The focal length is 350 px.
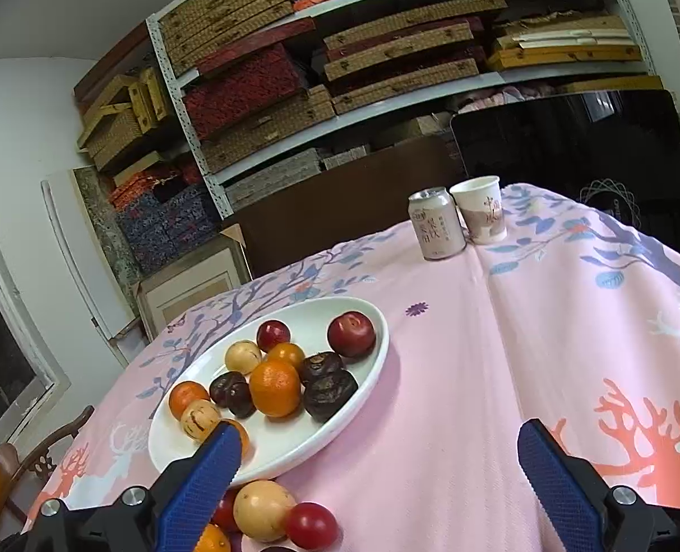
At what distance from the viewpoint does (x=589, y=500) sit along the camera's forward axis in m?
0.052

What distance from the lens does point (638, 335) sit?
17.7 centimetres

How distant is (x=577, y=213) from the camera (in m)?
0.384

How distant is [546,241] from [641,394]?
0.849 feet

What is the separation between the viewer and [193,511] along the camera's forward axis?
0.230 ft

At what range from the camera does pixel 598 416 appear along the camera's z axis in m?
0.143

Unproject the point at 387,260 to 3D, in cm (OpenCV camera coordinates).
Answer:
(7.3, -2.4, 53.3)

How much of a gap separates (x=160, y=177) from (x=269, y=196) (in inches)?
28.55

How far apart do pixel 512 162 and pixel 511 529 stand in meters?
1.121

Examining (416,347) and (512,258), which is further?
(512,258)

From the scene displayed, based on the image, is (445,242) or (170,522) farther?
(445,242)

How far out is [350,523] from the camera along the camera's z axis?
16.3 centimetres

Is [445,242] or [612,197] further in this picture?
[612,197]

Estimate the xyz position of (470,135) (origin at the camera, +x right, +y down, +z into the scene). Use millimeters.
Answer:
(405, -473, 1002)

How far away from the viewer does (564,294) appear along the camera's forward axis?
0.256m

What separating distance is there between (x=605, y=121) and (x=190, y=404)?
1.387 metres

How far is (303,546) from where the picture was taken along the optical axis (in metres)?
0.146

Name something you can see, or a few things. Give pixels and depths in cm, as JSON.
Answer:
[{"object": "paper cup", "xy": [480, 209], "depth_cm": 42.8}, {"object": "drink can", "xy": [436, 222], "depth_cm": 44.1}, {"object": "white oval plate", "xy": [322, 439], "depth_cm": 19.5}]
